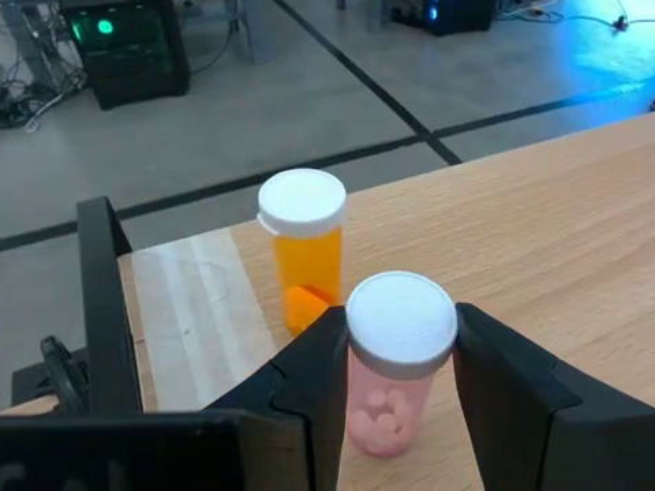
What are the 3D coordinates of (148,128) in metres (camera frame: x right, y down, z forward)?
(-0.888, -0.580, 2.259)

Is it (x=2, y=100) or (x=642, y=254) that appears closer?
(x=642, y=254)

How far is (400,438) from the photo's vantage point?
0.129 metres

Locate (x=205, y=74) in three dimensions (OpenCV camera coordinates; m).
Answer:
(-0.729, -1.029, 2.711)

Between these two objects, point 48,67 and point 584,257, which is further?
point 48,67

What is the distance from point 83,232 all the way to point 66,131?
8.098 ft

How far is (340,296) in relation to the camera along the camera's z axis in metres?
0.175

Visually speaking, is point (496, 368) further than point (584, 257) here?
No

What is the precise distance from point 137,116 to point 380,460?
2.537m

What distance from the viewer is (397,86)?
2548mm

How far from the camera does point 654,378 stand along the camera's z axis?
0.152 meters

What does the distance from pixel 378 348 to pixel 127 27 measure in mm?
2621

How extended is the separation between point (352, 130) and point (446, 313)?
2197 millimetres

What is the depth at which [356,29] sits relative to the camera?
3222 mm

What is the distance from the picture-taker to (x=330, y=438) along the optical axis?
78 mm

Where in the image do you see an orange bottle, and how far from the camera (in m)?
(303, 262), 0.145 m

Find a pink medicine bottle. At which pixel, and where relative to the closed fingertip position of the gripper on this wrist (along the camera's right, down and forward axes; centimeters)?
[386, 398], offset (-0.2, 1.9, 0.4)

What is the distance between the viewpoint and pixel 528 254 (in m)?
0.199

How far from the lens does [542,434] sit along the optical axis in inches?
2.32
